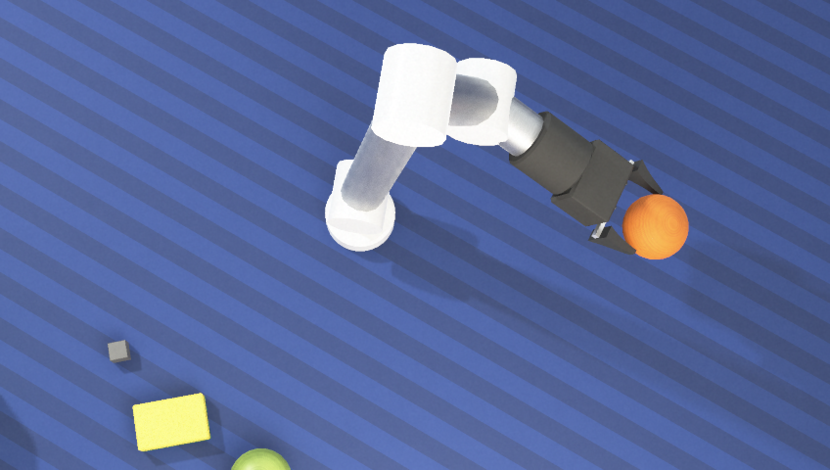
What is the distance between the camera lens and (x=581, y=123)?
1.64 metres

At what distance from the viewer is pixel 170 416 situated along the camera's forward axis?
4.904 ft

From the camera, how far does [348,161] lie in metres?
1.48

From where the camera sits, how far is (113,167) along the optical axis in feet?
5.25

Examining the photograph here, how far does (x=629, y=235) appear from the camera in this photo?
54.69 inches

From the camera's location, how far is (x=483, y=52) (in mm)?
1664

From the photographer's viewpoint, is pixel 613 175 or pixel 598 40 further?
pixel 598 40

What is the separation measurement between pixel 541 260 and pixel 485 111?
0.38 meters

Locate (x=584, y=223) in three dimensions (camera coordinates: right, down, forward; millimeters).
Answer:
(203, -13, 1389)

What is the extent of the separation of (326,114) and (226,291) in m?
0.28

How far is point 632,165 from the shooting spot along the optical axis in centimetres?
137.9

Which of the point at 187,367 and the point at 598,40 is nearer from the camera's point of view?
the point at 187,367

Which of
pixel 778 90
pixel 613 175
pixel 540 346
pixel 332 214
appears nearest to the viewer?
pixel 613 175

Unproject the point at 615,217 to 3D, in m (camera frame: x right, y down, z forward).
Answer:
(0.277, -0.024, 1.611)

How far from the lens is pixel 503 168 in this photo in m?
1.62

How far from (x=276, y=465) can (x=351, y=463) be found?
113 millimetres

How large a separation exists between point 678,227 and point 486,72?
29.9 centimetres
